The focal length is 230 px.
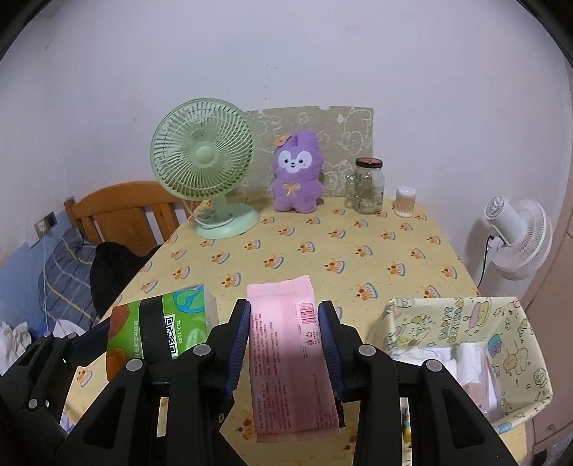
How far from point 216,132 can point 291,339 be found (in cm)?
40.8

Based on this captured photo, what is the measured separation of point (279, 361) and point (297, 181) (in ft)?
1.729

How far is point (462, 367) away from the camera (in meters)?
0.171

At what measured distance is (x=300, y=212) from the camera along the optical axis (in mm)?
618

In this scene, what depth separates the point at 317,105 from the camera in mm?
573

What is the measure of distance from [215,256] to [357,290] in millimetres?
298

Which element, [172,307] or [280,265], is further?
[280,265]

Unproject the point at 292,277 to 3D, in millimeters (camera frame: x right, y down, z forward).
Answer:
(11, 79, 399)

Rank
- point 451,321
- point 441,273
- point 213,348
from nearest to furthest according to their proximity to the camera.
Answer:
point 213,348 → point 451,321 → point 441,273

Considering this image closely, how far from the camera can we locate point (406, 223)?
1.752 ft

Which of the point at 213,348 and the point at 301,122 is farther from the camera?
the point at 301,122

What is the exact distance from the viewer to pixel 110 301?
623 mm

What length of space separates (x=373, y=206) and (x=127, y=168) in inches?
35.73

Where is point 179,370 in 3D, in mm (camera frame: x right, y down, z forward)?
(-37, 47, 62)

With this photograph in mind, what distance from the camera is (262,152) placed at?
668 millimetres

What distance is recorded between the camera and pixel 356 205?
0.595m

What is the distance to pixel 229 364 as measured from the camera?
71 mm

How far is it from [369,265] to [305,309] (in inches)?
12.82

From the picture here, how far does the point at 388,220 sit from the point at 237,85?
1.889 ft

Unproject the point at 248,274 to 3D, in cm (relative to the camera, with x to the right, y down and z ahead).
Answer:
(-7.1, 7.8, 41.6)

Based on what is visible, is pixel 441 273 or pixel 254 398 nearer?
pixel 254 398

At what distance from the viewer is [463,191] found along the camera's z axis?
0.607 metres

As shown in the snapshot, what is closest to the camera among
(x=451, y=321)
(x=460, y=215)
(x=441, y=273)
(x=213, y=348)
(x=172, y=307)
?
(x=213, y=348)
